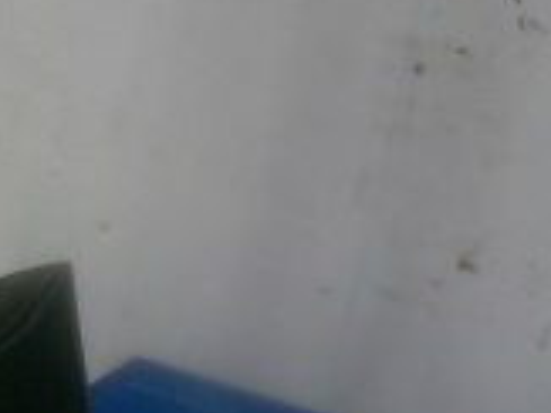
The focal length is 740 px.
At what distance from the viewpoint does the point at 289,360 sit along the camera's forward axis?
0.306m

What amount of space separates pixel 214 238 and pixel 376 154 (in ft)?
0.251

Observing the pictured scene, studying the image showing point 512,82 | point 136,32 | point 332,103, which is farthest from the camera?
point 136,32

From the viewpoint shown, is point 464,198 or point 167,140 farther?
point 167,140

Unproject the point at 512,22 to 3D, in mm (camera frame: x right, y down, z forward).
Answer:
(84, -65, 261)

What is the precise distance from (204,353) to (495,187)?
141mm

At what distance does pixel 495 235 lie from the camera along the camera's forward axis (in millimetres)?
273

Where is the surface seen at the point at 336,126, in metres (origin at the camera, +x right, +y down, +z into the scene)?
(0.024, -0.030, 0.285)

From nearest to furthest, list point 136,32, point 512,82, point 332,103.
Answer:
point 512,82 < point 332,103 < point 136,32

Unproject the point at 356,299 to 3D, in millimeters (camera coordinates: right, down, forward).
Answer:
(33, 38, 293)

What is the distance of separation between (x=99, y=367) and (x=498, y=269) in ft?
0.598

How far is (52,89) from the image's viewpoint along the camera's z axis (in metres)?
0.320

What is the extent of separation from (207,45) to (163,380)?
5.45 inches

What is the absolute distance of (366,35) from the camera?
0.277 m

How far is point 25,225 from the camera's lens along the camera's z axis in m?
0.335

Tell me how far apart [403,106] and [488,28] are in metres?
0.040

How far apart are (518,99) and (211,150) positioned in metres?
0.121

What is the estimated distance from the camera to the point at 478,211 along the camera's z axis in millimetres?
273

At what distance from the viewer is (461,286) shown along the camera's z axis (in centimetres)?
27.9

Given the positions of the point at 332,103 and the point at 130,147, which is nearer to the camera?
the point at 332,103

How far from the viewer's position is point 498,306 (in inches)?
10.85

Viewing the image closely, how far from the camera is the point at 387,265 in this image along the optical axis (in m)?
0.287

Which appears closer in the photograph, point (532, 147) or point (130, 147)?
point (532, 147)
